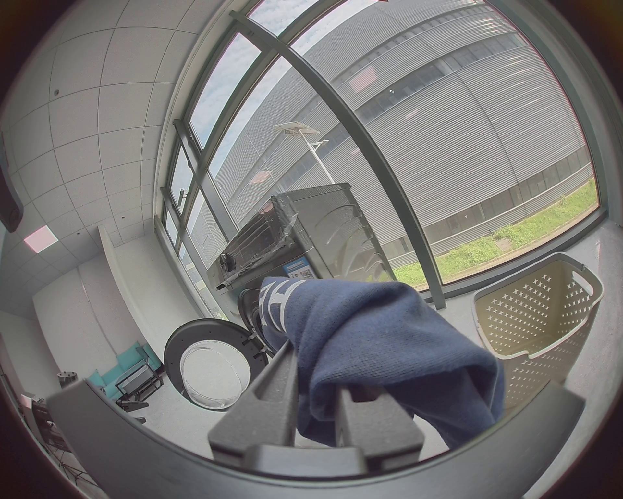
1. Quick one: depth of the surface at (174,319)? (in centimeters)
Roughly 295.7 centimeters.
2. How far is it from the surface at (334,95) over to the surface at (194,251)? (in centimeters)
Best guess: 300.7 centimeters.
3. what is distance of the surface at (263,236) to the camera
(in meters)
Maybe 0.343 meters.
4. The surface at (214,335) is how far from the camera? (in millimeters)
Around 566 millimeters.
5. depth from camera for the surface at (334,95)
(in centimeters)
Close to 67.5 centimeters.
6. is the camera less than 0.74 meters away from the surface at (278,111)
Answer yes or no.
No.
